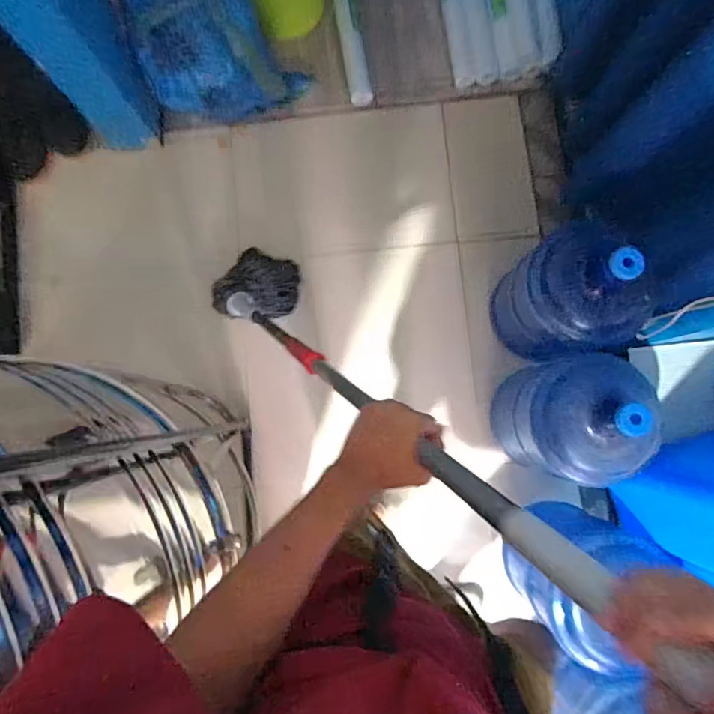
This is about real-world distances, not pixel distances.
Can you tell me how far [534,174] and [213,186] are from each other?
86.6cm

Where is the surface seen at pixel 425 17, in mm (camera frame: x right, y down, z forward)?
(186, -924, 1358)

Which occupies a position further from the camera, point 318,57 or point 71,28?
point 318,57

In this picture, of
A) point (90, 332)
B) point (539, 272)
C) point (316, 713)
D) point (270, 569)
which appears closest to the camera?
point (316, 713)

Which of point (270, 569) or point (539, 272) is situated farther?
point (539, 272)

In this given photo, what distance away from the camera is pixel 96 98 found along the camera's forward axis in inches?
46.72

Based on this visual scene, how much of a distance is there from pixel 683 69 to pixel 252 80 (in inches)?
35.31

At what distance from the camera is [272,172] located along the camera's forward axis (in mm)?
1349

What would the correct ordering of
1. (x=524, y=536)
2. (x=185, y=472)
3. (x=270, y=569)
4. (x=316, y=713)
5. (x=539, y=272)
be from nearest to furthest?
(x=316, y=713) < (x=524, y=536) < (x=270, y=569) < (x=185, y=472) < (x=539, y=272)

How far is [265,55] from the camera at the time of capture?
1274 mm

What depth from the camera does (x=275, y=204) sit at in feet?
4.46

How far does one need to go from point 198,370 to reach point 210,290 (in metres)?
0.21

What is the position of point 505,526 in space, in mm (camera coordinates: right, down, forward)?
(108, 123, 369)

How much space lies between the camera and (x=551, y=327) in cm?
100.8

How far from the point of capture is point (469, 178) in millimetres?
1393

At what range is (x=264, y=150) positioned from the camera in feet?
4.40

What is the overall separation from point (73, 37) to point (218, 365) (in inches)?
30.87

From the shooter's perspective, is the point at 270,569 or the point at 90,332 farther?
the point at 90,332

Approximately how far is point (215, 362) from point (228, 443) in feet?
0.91

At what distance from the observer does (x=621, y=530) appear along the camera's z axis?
1.01 meters

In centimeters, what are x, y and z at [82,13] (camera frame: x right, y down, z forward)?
(-56.8, -71.2, 102.7)

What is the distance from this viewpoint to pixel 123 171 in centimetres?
135.3

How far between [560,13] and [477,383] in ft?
3.17
